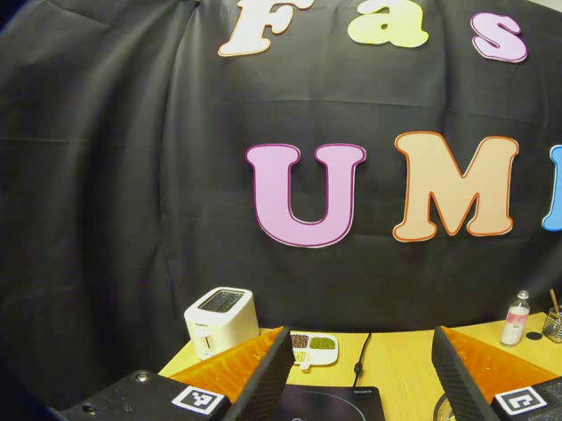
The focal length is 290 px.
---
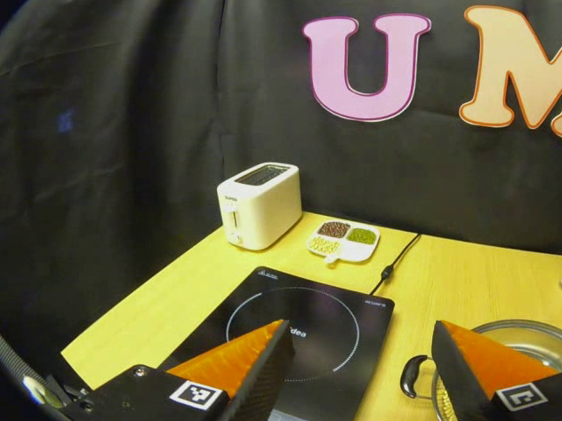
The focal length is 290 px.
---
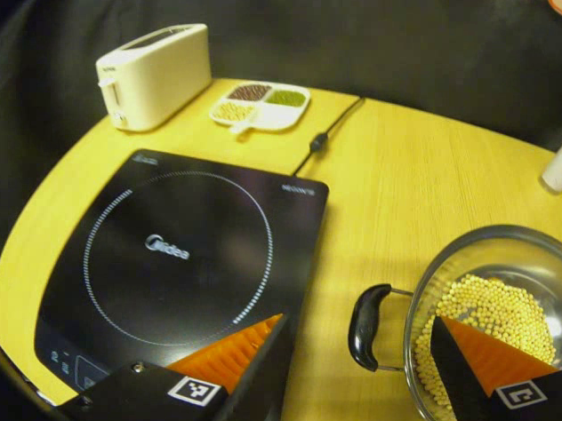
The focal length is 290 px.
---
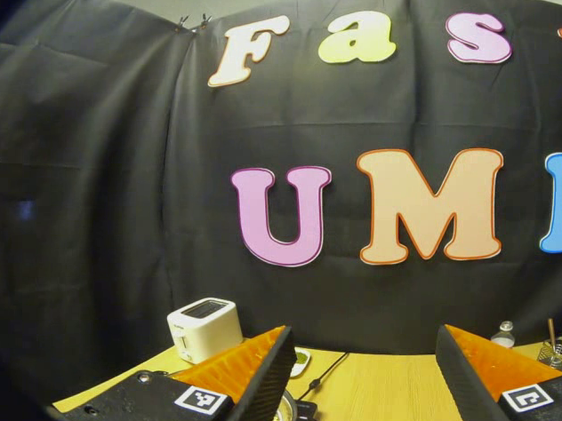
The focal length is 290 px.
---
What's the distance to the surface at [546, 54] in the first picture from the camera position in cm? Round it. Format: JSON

{"result_cm": 46}

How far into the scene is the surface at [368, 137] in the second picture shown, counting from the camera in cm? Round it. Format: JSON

{"result_cm": 61}

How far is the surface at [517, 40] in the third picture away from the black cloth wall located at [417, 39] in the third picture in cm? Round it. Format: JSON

{"result_cm": 18}

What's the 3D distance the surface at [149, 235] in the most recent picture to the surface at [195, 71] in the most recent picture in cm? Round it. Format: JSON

{"result_cm": 70}

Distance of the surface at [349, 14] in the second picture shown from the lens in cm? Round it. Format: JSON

{"result_cm": 49}

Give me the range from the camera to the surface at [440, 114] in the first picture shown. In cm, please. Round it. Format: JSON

{"result_cm": 60}

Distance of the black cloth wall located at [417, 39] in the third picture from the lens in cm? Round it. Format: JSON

{"result_cm": 35}

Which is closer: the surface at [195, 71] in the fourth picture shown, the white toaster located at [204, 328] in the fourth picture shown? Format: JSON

{"result": "white toaster located at [204, 328] in the fourth picture shown"}

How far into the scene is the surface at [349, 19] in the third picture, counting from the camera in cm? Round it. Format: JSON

{"result_cm": 37}

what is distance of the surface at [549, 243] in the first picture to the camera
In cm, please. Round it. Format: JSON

{"result_cm": 54}

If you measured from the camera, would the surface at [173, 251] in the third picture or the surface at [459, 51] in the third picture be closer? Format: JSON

{"result": "surface at [173, 251] in the third picture"}

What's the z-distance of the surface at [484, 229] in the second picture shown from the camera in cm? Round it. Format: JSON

{"result_cm": 55}

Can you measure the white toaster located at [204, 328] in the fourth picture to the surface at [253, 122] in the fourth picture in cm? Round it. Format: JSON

{"result_cm": 66}

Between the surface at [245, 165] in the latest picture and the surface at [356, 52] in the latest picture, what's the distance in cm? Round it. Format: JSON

{"result_cm": 49}

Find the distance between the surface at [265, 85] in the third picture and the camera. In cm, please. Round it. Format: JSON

{"result_cm": 52}

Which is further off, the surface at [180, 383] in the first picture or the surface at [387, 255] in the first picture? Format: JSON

{"result": "surface at [387, 255] in the first picture"}

